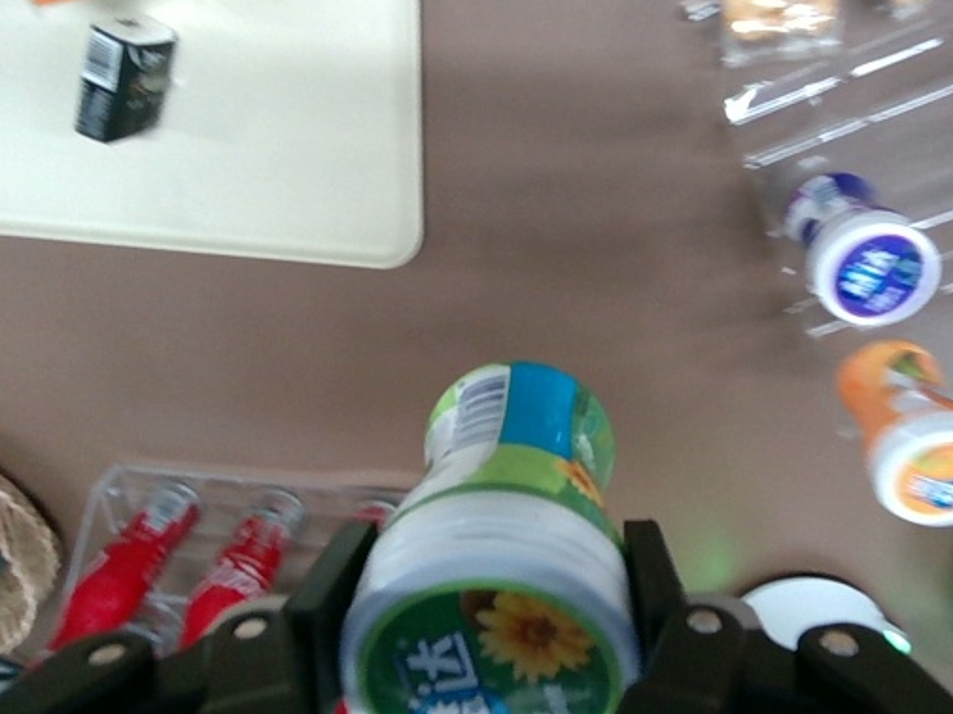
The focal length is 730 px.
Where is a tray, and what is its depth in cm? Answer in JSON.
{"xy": [316, 127], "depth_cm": 50.8}
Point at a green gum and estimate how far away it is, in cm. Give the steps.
Position in the image: (496, 590)
Edges: (371, 555), (621, 555)
Apparent span = 621 − 371 = 250 px
Real span ≈ 4.5 cm
Depth = focal length × real span ÷ apparent span = 730 × 4.5 ÷ 250 = 13.1 cm
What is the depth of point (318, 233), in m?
0.544
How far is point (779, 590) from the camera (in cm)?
65.6
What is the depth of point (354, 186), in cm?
52.5
